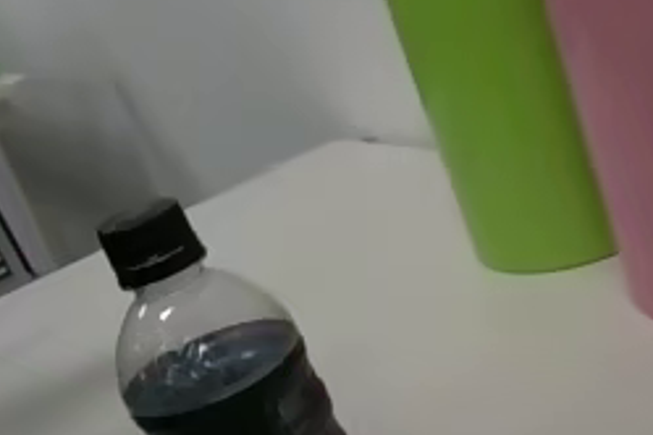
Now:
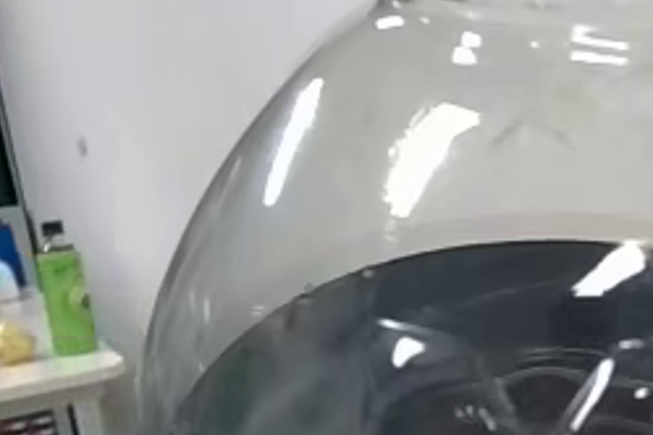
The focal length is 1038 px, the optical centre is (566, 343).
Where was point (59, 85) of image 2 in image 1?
out of view
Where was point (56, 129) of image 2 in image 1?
out of view
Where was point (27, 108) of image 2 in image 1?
out of view
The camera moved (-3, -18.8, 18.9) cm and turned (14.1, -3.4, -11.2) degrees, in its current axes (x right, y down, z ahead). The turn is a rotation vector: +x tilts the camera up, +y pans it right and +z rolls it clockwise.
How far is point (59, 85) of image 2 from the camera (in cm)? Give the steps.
In image 1: out of view, so can't triangulate
Depth by eye ≈ 218.0 cm
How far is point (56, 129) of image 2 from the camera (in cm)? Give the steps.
In image 1: out of view, so can't triangulate
Depth by eye ≈ 233.6 cm
